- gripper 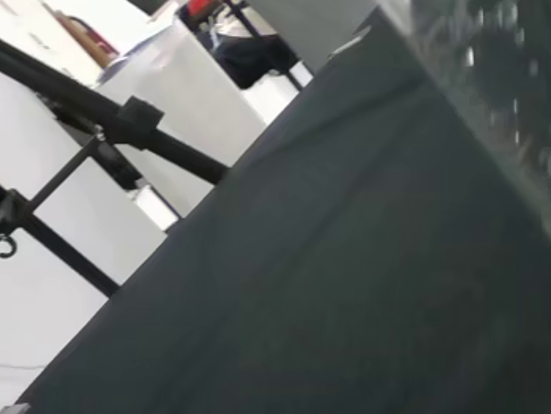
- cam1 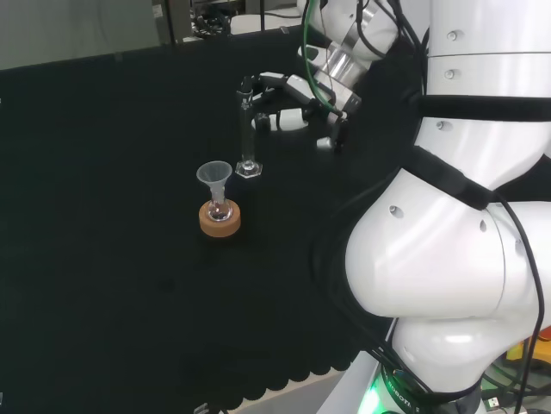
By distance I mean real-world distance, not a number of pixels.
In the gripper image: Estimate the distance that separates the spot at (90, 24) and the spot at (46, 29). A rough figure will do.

29 cm

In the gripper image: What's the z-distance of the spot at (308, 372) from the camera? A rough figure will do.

37 cm

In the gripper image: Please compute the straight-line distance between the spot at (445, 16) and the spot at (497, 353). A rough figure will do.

14 cm

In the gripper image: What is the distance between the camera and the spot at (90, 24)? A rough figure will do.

670 cm

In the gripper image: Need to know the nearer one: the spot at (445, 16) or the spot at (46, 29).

the spot at (445, 16)

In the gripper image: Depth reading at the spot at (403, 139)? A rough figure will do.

51 cm

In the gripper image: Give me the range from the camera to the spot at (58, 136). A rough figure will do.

259 cm

